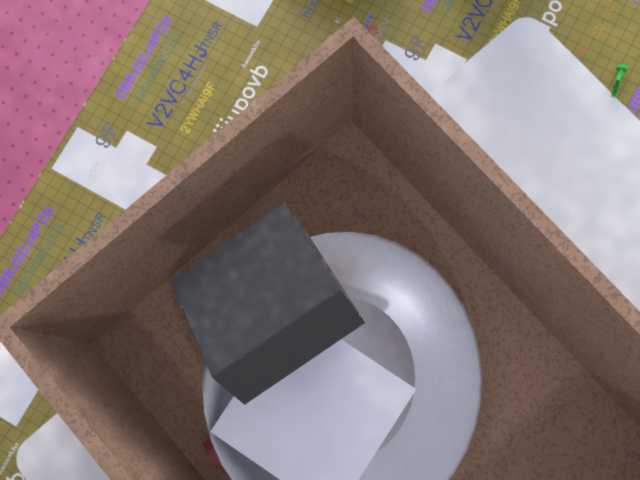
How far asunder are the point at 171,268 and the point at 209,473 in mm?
164

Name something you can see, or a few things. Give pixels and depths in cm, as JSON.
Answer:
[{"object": "box", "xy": [264, 305], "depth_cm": 49.4}]

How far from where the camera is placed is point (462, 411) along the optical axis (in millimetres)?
624

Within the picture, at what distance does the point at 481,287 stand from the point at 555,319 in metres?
0.07

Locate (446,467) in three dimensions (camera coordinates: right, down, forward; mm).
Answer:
(94, 169, 612)

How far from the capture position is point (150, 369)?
2.165ft

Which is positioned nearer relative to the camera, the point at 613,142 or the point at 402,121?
the point at 402,121

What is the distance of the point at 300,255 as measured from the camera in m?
0.50

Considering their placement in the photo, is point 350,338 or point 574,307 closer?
point 574,307

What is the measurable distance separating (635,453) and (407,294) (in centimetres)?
21.6

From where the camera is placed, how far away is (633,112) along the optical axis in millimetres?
689

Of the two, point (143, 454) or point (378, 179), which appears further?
point (378, 179)

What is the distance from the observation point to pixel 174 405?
654 millimetres

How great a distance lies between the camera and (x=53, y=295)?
20.15 inches

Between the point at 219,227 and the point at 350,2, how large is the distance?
22.9 cm

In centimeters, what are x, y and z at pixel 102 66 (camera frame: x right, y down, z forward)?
(-39.4, -31.4, 148.8)

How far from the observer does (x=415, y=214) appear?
67.6cm

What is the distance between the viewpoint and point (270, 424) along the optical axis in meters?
0.55
